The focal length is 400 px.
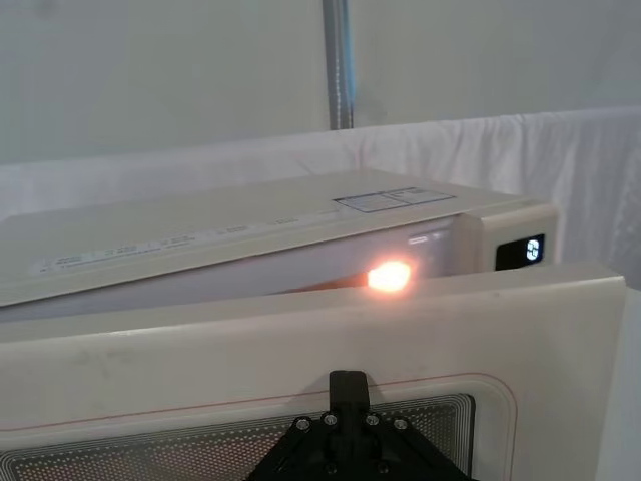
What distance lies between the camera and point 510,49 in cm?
95.7

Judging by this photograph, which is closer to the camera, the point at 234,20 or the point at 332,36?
the point at 234,20

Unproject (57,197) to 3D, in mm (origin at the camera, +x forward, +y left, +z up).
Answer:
(460, 311, 51)

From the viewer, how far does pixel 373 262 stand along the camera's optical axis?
0.856 ft

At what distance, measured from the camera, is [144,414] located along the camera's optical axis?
0.167m

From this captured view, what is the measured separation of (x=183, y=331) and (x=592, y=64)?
4.336 feet

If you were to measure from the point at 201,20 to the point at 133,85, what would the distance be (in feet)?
0.547

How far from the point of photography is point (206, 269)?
0.220 metres

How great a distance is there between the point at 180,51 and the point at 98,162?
32.3cm

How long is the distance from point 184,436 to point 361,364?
8.2 cm

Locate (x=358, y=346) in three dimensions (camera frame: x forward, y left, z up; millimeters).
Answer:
(171, -15, -45)

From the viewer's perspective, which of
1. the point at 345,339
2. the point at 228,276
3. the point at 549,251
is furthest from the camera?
the point at 549,251

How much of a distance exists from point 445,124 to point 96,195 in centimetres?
54.9

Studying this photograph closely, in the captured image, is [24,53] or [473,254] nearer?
[473,254]

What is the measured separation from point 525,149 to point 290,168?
486 millimetres

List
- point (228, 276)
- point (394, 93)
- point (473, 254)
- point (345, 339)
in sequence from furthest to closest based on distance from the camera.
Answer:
point (394, 93) → point (473, 254) → point (228, 276) → point (345, 339)

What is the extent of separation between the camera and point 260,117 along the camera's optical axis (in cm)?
77.9

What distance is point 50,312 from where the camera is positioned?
190mm

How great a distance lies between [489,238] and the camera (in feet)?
0.938

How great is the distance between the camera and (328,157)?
595mm

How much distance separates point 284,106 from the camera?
2.598ft

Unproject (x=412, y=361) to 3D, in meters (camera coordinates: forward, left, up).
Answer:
(0.173, -0.039, -0.053)

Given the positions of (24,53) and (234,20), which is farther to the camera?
(234,20)
